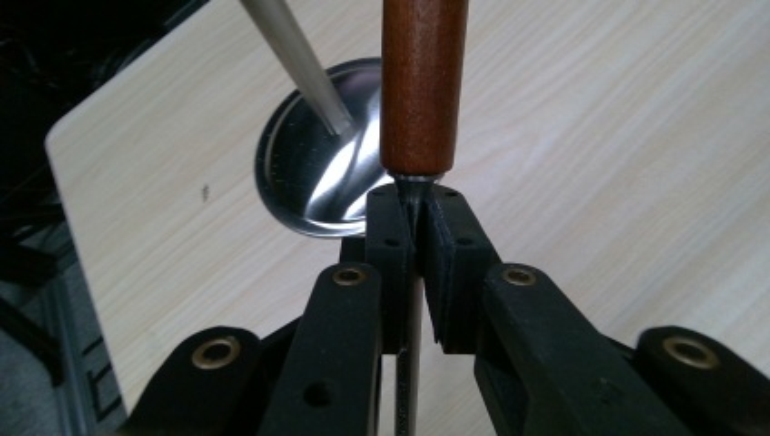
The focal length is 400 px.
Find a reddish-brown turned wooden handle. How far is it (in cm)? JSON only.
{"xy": [424, 22], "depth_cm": 8.3}
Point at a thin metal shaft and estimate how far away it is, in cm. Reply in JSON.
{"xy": [284, 26], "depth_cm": 18.7}
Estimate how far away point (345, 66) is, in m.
0.298
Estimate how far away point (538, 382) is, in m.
0.055
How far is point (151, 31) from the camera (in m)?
1.553
